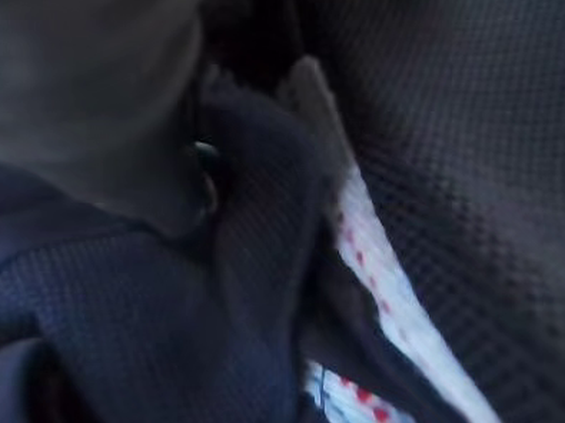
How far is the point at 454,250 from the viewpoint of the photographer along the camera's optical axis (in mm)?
65

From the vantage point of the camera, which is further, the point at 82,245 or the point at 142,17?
the point at 82,245

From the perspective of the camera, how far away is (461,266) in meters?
0.063

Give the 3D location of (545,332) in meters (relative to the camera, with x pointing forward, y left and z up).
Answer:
(0.057, -0.031, -0.014)

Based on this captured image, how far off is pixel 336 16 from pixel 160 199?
0.154 feet

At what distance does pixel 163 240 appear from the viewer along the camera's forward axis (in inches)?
3.02

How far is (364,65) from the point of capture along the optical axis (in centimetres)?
8.0

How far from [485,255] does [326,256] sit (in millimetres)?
22

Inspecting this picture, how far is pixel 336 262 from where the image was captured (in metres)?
0.073

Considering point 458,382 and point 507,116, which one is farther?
point 507,116

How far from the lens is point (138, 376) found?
68 mm

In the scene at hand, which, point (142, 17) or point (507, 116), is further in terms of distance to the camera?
point (507, 116)

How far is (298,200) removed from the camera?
7.1 centimetres

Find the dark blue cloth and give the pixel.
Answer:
[484, 193]

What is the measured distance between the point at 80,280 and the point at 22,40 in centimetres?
4.0

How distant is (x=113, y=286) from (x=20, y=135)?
2.8 centimetres

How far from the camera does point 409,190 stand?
0.070 meters

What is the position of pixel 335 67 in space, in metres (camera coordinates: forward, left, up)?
(0.080, -0.009, 0.025)
